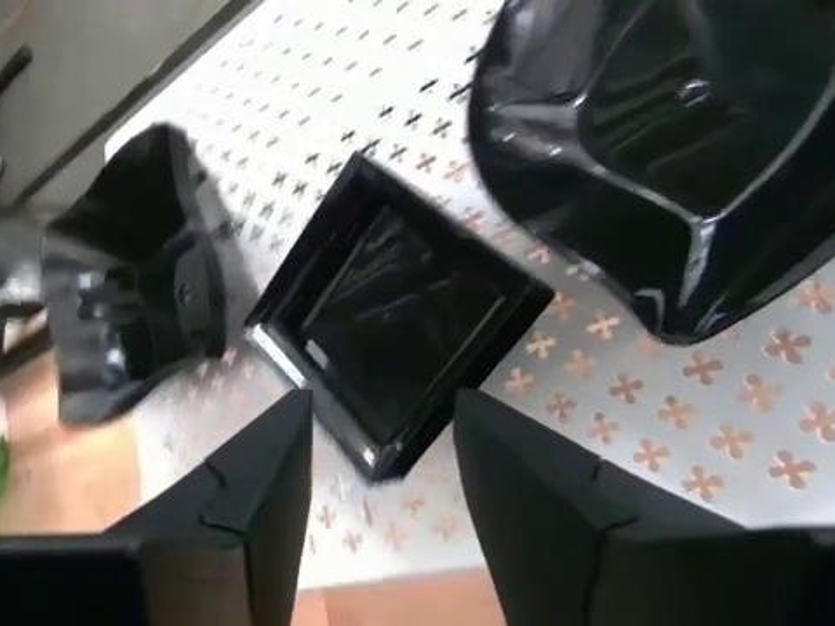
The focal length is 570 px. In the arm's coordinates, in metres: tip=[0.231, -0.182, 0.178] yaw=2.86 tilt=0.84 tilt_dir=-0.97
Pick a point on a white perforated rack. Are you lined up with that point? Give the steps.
White perforated rack: pixel (606, 374)
Going straight down, the gripper lands at: (506, 402)
Gap right in the picture ≈ 0.025 m
Gap up in the picture ≈ 0.007 m
Picture right, in the arm's axes = (cos(yaw), sin(yaw)) = (cos(2.86), sin(2.86)) = (-0.961, 0.278)
Picture up, in the arm's axes = (-sin(yaw), cos(yaw)) = (-0.278, -0.961)
Move = gap right × picture right + gap up × picture up = 0.025 × (-0.961, 0.278) + 0.007 × (-0.278, -0.961) = (-0.026, 0.000) m
Target = tip + move = (0.231, -0.182) + (-0.026, 0.000) = (0.205, -0.182) m
Length of the move = √((-0.026)² + 0.000²) = 0.026 m
Lined up (within 0.02 m)? 0.026 ≥ 0.02, so no
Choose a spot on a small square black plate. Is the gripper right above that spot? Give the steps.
Small square black plate: pixel (397, 331)
Going straight down, the gripper lands at: (506, 402)
Gap right in the picture ≈ -0.023 m
Gap up in the picture ≈ 0.019 m
Picture right, in the arm's axes = (cos(yaw), sin(yaw)) = (cos(2.86), sin(2.86)) = (-0.961, 0.278)
Picture up, in the arm's axes = (-sin(yaw), cos(yaw)) = (-0.278, -0.961)
Move = gap right × picture right + gap up × picture up = -0.023 × (-0.961, 0.278) + 0.019 × (-0.278, -0.961) = (0.017, -0.025) m
Target = tip + move = (0.231, -0.182) + (0.017, -0.025) = (0.248, -0.207) m
Length of the move = √(0.017² + (-0.025)²) = 0.030 m
Lined up (within 0.02 m)? 0.030 ≥ 0.02, so no
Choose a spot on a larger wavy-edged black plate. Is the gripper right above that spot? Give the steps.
Larger wavy-edged black plate: pixel (675, 157)
Going straight down, the gripper lands at: (506, 402)
Gap right in the picture ≈ 0.046 m
Gap up in the picture ≈ 0.049 m
Picture right, in the arm's axes = (cos(yaw), sin(yaw)) = (cos(2.86), sin(2.86)) = (-0.961, 0.278)
Picture up, in the arm's axes = (-sin(yaw), cos(yaw)) = (-0.278, -0.961)
Move = gap right × picture right + gap up × picture up = 0.046 × (-0.961, 0.278) + 0.049 × (-0.278, -0.961) = (-0.058, -0.034) m
Target = tip + move = (0.231, -0.182) + (-0.058, -0.034) = (0.173, -0.216) m
Length of the move = √((-0.058)² + (-0.034)²) = 0.067 m
Lined up (within 0.02 m)? 0.067 ≥ 0.02, so no
